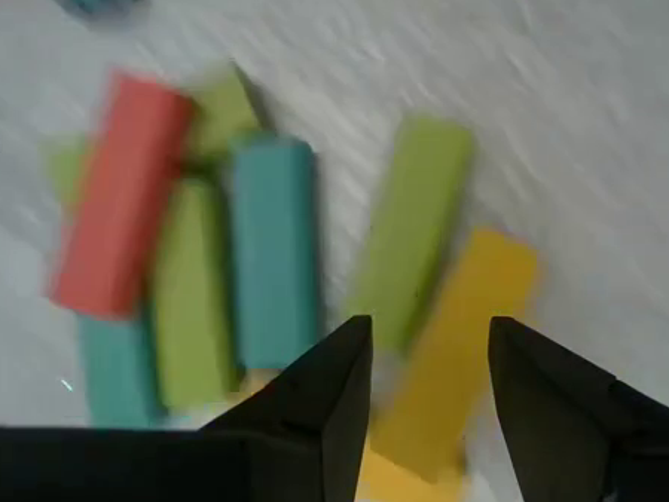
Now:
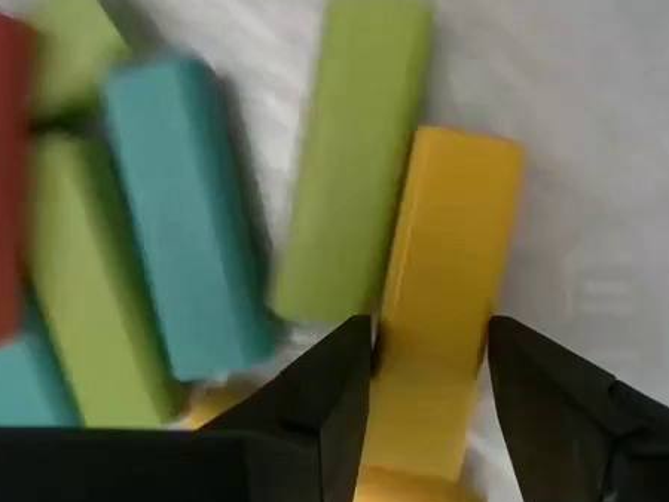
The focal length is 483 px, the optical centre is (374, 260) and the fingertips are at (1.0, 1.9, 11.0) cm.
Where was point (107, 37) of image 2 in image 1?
[244, 118]
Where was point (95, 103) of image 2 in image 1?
[226, 162]
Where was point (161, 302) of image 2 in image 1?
[244, 310]
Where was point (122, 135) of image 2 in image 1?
[241, 190]
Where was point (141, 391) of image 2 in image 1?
[215, 369]
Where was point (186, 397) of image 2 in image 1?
[242, 377]
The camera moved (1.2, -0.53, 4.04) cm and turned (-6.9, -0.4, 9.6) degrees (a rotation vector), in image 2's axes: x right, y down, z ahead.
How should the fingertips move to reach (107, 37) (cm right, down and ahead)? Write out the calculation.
Match in image 1: (244, 118)
Lens distortion: small
Corrected for the turn = (244, 118) rotated by (6.9, 0.4, -9.6) degrees = (215, 78)
Parallax in x = 215 - 107 = 108 px
Pixels from centre = 215 - 374 = -159 px
Depth = (focal length * move right - pixels from centre * move ahead) / parallax = (483 * 1.2 - (-159) * 4.04) / 108 = (579.6 - (-642.36)) / 108 = 1221.96 / 108 = 11.3 cm
Right of the camera = (x - centre x) * depth / focal length = (107 - 374) * 11.3 / 483 = -6.2 cm
Down from the camera = (y - centre y) * depth / focal length = (37 - 260) * 11.3 / 483 = -5.2 cm
From the fingertips = (right, down, depth) - fingertips = (-6.2, -5.2, 11.3) - (1.0, 1.9, 11.0) = (-7.2, -7.1, 0.3) cm
Between the fingers? no
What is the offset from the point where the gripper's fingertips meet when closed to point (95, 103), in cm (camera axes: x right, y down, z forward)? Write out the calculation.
Match in image 1: (226, 162)
Lens distortion: small
Corrected for the turn = (226, 162) rotated by (6.9, 0.4, -9.6) degrees = (206, 127)
Parallax in x = 206 - 95 = 111 px
Pixels from centre = 206 - 374 = -168 px
Depth = (focal length * move right - pixels from centre * move ahead) / parallax = (483 * 1.2 - (-168) * 4.04) / 111 = (579.6 - (-678.72)) / 111 = 1258.32 / 111 = 11.3 cm
Right of the camera = (x - centre x) * depth / focal length = (95 - 374) * 11.3 / 483 = -6.5 cm
Down from the camera = (y - centre y) * depth / focal length = (103 - 260) * 11.3 / 483 = -3.7 cm
From the fingertips = (right, down, depth) - fingertips = (-6.5, -3.7, 11.3) - (1.0, 1.9, 11.0) = (-7.5, -5.6, 0.3) cm
Between the fingers? no
